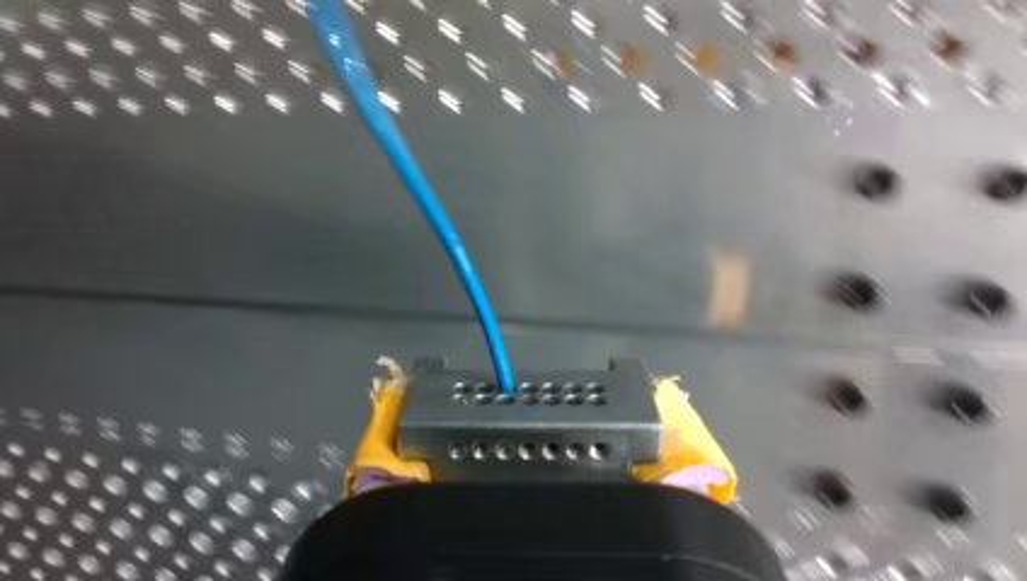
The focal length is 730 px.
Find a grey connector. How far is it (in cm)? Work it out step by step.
Position in the image: (521, 410)
Edges: (400, 420), (657, 420)
Size in pixels = 657 - 400 = 257 px
True size: about 4.1 cm
Depth = focal length * true size / size in pixels = 730 * 4.1 / 257 = 11.6 cm
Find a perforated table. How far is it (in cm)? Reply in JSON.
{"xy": [182, 509], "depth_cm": 28.9}
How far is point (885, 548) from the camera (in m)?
0.213
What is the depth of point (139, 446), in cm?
28.9
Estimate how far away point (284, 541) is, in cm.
27.7
